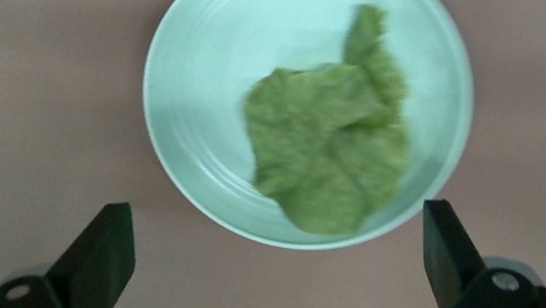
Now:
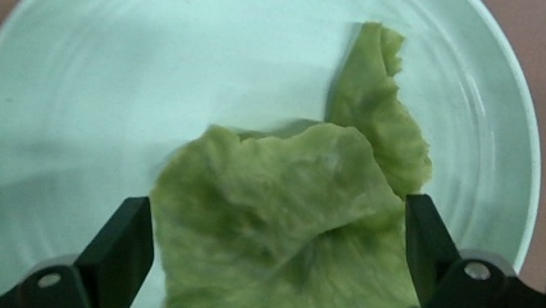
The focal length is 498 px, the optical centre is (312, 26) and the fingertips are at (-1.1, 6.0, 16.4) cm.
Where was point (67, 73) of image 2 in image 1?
[193, 41]
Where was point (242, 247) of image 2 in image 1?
[296, 136]
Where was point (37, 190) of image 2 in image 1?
[183, 107]
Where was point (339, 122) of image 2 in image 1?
[349, 62]
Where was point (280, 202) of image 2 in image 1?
[315, 110]
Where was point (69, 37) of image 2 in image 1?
[194, 21]
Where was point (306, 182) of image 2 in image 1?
[329, 98]
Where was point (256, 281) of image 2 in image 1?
[305, 157]
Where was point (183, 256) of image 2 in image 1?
[263, 141]
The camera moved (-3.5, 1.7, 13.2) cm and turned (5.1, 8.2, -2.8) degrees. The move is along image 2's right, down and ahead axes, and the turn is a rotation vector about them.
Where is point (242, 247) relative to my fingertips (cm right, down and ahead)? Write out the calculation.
Match in image 1: (296, 136)
Lens distortion: small
Without the rotation = (296, 136) rotated by (-5.1, -8.2, 2.8) degrees = (216, 183)
Disparity in y = 183 - 247 = -64 px
Pixels from centre = 183 - 26 = 157 px
Depth = (focal length × move down - pixels from centre × move ahead) / disparity = (498 × 1.7 - 157 × 13.2) / (-64) = (846.6 - 2072.4) / (-64) = -1225.8 / (-64) = 19.2 cm
Right of the camera = (x - centre x) × depth / focal length = (242 - 312) × 19.2 / 498 = -2.7 cm
Down from the camera = (y - centre y) × depth / focal length = (247 - 26) × 19.2 / 498 = 8.5 cm
From the fingertips = (right, down, depth) - fingertips = (-2.7, 8.5, 19.2) - (-1.1, 6.0, 16.4) = (-1.6, 2.5, 2.8) cm
Between the fingers? no
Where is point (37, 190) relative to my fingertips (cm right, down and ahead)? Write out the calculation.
Match in image 1: (183, 107)
Lens distortion: small
Without the rotation = (183, 107) rotated by (-5.1, -8.2, 2.8) degrees = (95, 150)
Disparity in x = 95 - 37 = 58 px
Pixels from centre = 95 - 312 = -217 px
Depth = (focal length × move right - pixels from centre × move ahead) / disparity = (498 × (-3.5) - (-217) × 13.2) / 58 = (-1743 - (-2864.4)) / 58 = 1121.4 / 58 = 19.3 cm
Right of the camera = (x - centre x) × depth / focal length = (37 - 312) × 19.3 / 498 = -10.7 cm
Down from the camera = (y - centre y) × depth / focal length = (190 - 26) × 19.3 / 498 = 6.4 cm
From the fingertips = (right, down, depth) - fingertips = (-10.7, 6.4, 19.3) - (-1.1, 6.0, 16.4) = (-9.6, 0.4, 2.9) cm
Between the fingers? no
